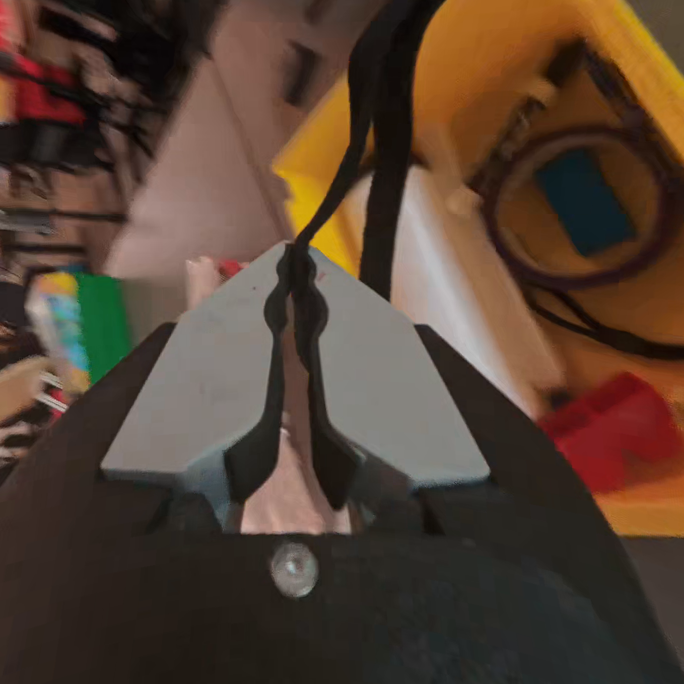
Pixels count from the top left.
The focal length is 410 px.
[INFO] depth order the red block at pixel (610, 424) vs the point at (172, 333) - farther: the red block at pixel (610, 424)
[INFO] real distance the point at (78, 409) to the yellow bin at pixel (678, 126): 8.9in
[INFO] camera range to the yellow bin at pixel (678, 126): 6.6in
[INFO] depth to the point at (308, 477): 19.3in
[INFO] spatial distance the point at (172, 333) to the red block at pixel (610, 424): 9.4in
[INFO] Euclidean the point at (547, 265)–the point at (654, 275): 2.1in
